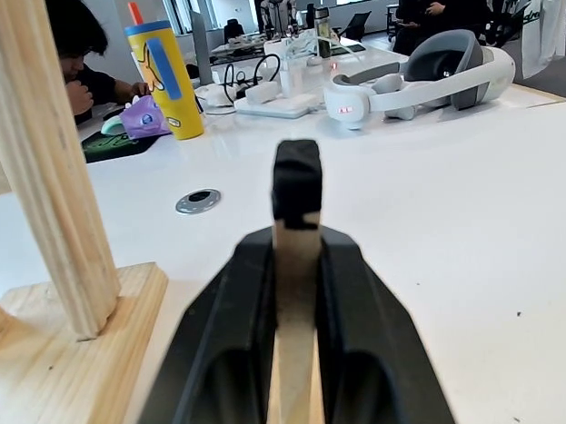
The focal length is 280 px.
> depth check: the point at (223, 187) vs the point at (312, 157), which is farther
The point at (223, 187)
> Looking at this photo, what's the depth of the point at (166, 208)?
35.0cm
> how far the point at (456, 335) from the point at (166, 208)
32.3cm
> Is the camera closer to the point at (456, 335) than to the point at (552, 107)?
Yes
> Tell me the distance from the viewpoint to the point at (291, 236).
7.2cm
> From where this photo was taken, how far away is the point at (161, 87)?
55.6cm
